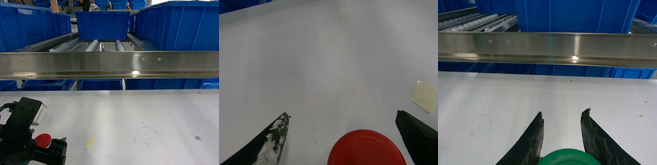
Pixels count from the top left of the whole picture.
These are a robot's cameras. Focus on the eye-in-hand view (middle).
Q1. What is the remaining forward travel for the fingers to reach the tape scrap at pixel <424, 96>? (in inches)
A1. 2.0 inches.

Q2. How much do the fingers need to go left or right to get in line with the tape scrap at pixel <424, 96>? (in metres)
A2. 0.094 metres to the right.

